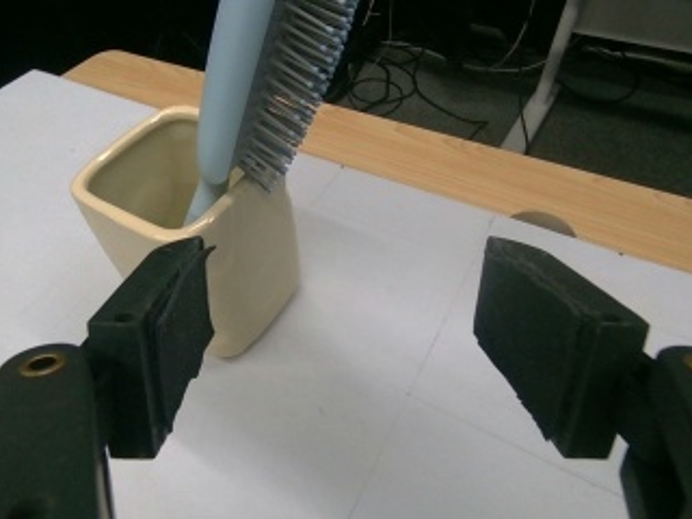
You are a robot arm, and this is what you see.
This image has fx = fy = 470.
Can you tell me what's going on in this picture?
A blue hairbrush stands in a cream-coloured holder on a white-covered table, with two dark gripper fingers in the foreground.
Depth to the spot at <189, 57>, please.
Roughly 143.2 cm from the viewpoint.
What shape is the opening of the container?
It is roughly square with rounded corners.
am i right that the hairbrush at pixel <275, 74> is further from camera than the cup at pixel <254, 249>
no
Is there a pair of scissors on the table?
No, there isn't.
